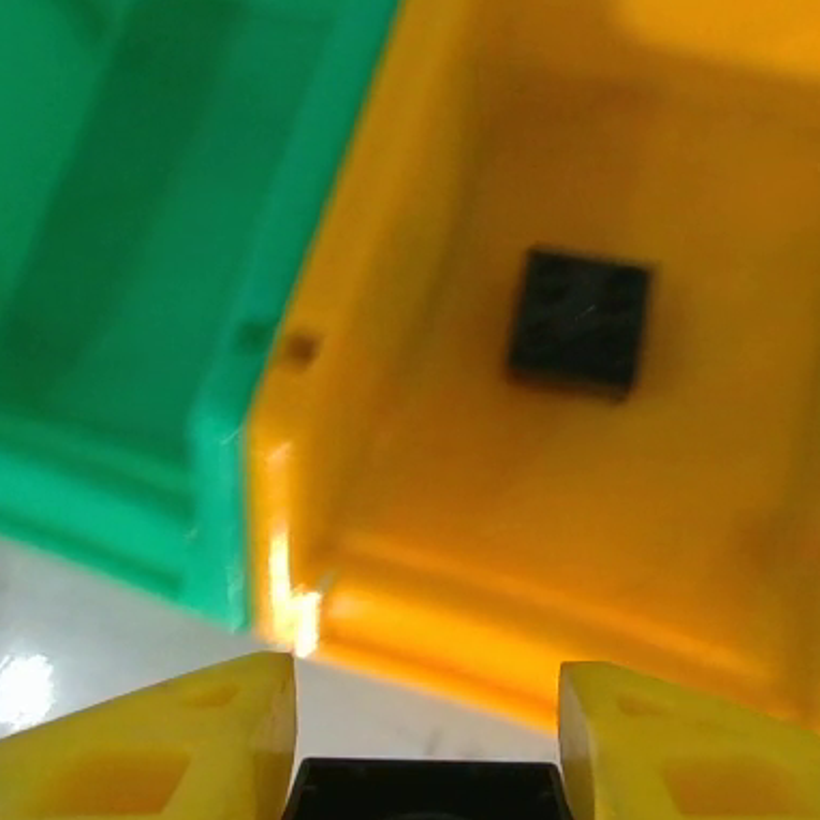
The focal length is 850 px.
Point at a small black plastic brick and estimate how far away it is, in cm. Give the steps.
Location: (582, 305)
Edges: (569, 386), (591, 259)
Span in the image = sqrt((591 - 569)^2 + (386 - 259)^2) = 129 px
Actual span: about 3.1 cm
Depth = focal length * actual span / span in the image = 850 * 3.1 / 129 = 20.4 cm
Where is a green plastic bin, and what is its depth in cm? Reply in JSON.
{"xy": [33, 185], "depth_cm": 23.7}
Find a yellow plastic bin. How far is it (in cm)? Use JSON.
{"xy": [782, 84], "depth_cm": 21.5}
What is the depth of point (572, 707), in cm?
8.1
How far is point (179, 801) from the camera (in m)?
0.061
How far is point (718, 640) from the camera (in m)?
0.201
